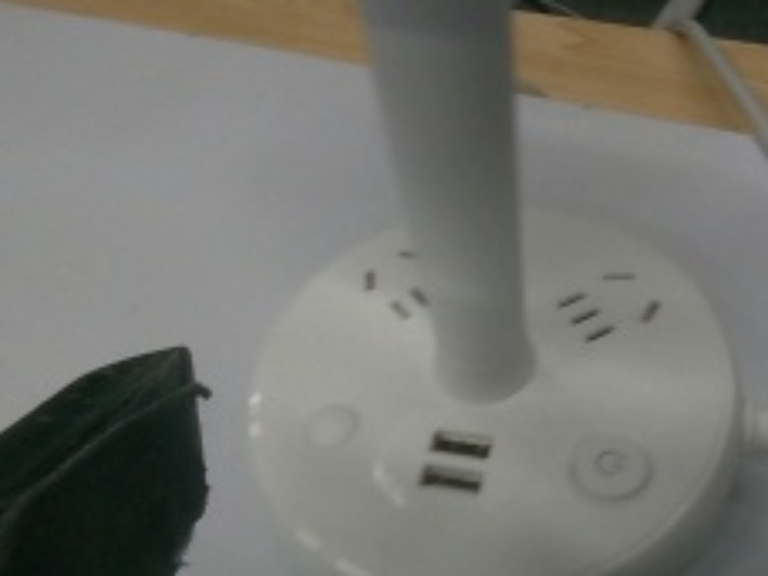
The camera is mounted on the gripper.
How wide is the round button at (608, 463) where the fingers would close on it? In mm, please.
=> 15 mm
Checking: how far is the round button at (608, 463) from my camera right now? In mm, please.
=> 154 mm
